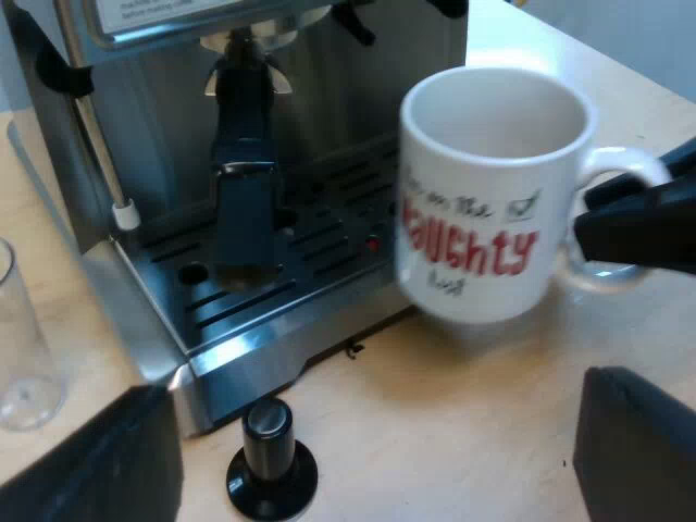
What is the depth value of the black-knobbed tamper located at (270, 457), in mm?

322

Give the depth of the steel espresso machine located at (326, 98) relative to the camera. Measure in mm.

452

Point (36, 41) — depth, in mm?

320

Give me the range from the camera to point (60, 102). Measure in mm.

350

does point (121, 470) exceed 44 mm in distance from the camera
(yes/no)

yes

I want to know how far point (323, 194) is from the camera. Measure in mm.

459

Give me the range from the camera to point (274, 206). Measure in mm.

240

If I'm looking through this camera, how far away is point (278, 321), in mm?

379

